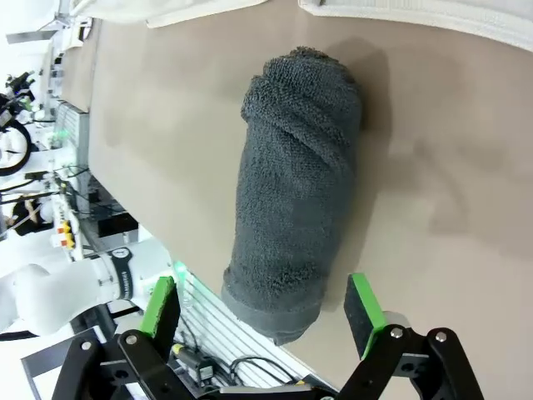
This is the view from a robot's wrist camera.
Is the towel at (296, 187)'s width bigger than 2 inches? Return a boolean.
True

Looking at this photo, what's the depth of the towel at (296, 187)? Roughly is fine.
About 17 centimetres.

